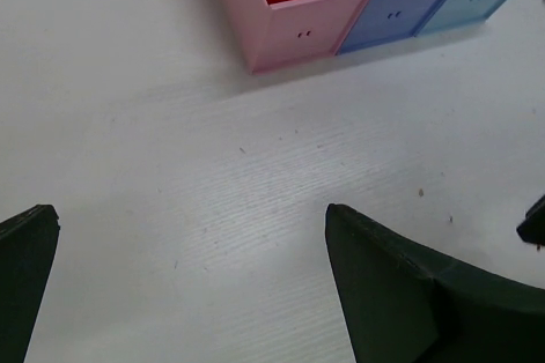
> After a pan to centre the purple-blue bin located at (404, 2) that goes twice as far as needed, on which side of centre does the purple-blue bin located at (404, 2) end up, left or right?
Left
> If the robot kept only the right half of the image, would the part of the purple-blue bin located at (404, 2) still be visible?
Yes
